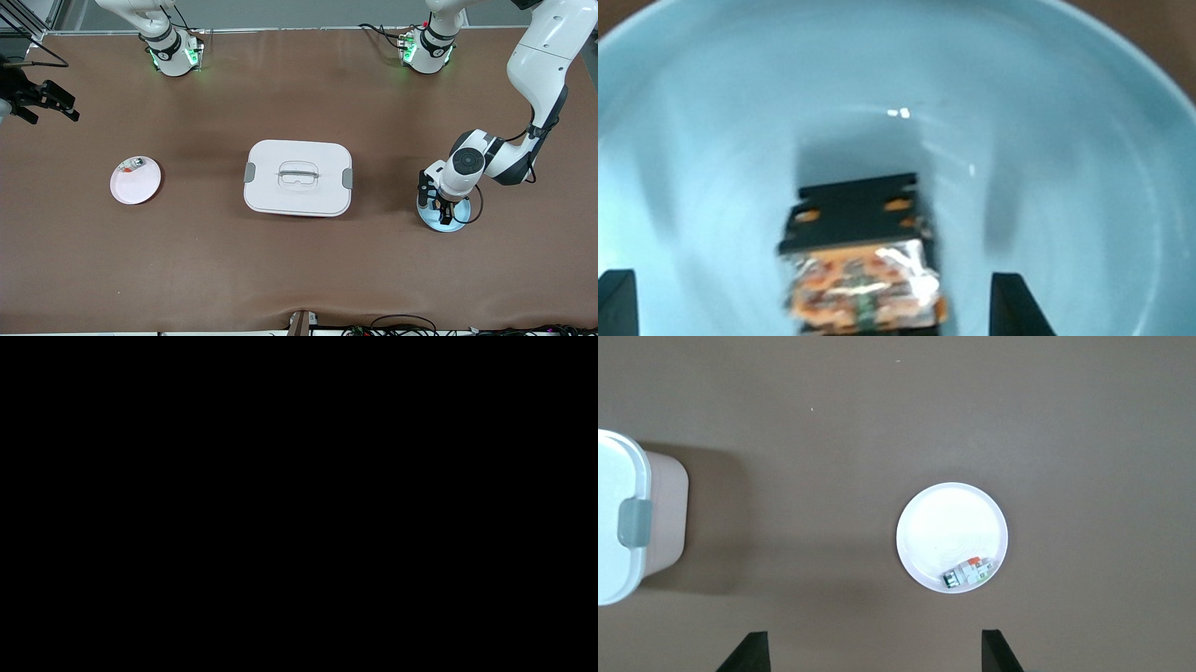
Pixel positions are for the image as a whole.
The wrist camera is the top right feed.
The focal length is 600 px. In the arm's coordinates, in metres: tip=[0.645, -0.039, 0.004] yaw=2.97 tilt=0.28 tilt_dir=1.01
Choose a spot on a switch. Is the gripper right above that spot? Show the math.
Switch: pixel (862, 296)
Where the gripper would land: (814, 306)
Gap right in the image ~ 0.015 m
Gap up in the image ~ 0.021 m
Image right, in the arm's axes = (cos(yaw), sin(yaw)) = (cos(2.97), sin(2.97)) = (-0.985, 0.171)
Image up, in the arm's axes = (-sin(yaw), cos(yaw)) = (-0.171, -0.985)
Move = gap right * image right + gap up * image up = 0.015 * (-0.985, 0.171) + 0.021 * (-0.171, -0.985) = (-0.018, -0.018) m
New position = tip + move = (0.645, -0.039) + (-0.018, -0.018) = (0.627, -0.057) m
Length of the move = sqrt((-0.018)**2 + (-0.018)**2) = 0.025 m
Lined up (within 0.02 m)? 0.025 >= 0.02, so no
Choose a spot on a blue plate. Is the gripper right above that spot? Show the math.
Blue plate: pixel (1080, 121)
Where the gripper would land: (814, 306)
Gap right in the image ~ 0.064 m
Gap up in the image ~ 0.056 m
Image right, in the arm's axes = (cos(yaw), sin(yaw)) = (cos(2.97), sin(2.97)) = (-0.985, 0.171)
Image up, in the arm's axes = (-sin(yaw), cos(yaw)) = (-0.171, -0.985)
Move = gap right * image right + gap up * image up = 0.064 * (-0.985, 0.171) + 0.056 * (-0.171, -0.985) = (-0.073, -0.044) m
New position = tip + move = (0.645, -0.039) + (-0.073, -0.044) = (0.572, -0.083) m
Length of the move = sqrt((-0.073)**2 + (-0.044)**2) = 0.085 m
Lined up (within 0.02 m)? 0.085 >= 0.02, so no
